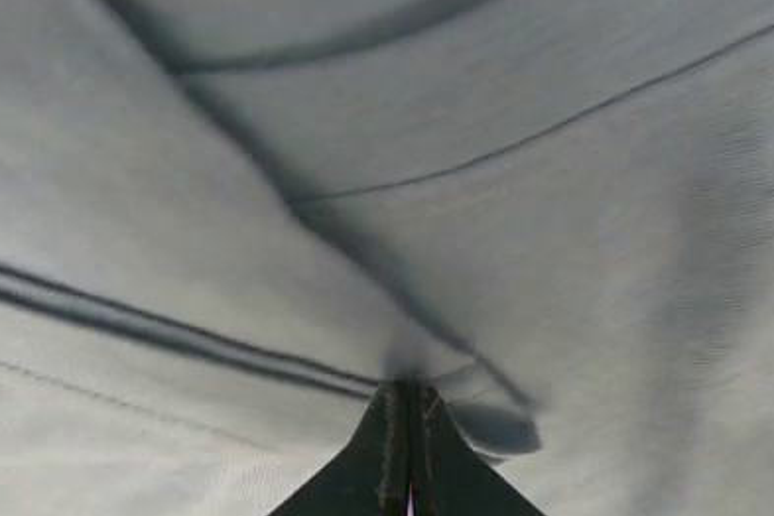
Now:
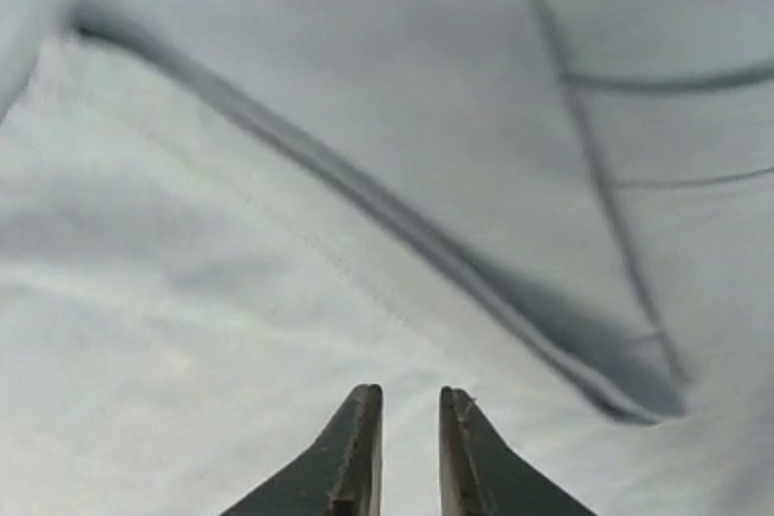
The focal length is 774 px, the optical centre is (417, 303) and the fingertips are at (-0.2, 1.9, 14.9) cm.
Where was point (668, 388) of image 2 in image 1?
[515, 417]
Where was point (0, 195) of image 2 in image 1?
out of view
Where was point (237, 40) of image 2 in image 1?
out of view
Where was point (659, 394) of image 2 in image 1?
[505, 427]
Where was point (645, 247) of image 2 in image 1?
[410, 266]
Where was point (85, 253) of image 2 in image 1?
out of view
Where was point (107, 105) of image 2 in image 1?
out of view
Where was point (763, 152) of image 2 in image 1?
[525, 111]
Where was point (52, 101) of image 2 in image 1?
out of view
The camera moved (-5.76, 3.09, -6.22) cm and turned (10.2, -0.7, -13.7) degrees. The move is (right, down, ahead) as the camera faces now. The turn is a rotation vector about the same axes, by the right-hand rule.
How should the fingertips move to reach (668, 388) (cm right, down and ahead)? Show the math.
In image 1: (515, 417)
Lens distortion: small
Corrected for the turn = (515, 417) rotated by (-10.2, 0.7, 13.7) degrees = (481, 585)
Shift in y = 585 - 388 = 197 px
Pixels from centre = 585 - 303 = 282 px
Depth = (focal length × move down - pixels from centre × move ahead) / shift = (774 × 3.09 - 282 × (-6.22)) / 197 = (2391.66 - (-1754.04)) / 197 = 4145.7 / 197 = 21.0 cm
Right of the camera = (x - centre x) × depth / focal length = (668 - 417) × 21.0 / 774 = 6.8 cm
Down from the camera = (y - centre y) × depth / focal length = (388 - 303) × 21.0 / 774 = 2.3 cm
From the fingertips = (right, down, depth) - fingertips = (6.8, 2.3, 21.0) - (-0.2, 1.9, 14.9) = (7.0, 0.4, 6.1) cm
Would closing now pinch that exact spot? no
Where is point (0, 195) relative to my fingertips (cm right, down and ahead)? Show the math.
In image 1: out of view, so can't triangulate
Depth by eye ≈ 20.5 cm
Right of the camera ≈ -11.2 cm
Down from the camera ≈ -2.9 cm
From the fingertips = (right, down, depth) - fingertips = (-11.2, -2.9, 20.5) - (-0.2, 1.9, 14.9) = (-11.0, -4.8, 5.6) cm
Would closing now pinch that exact spot? no
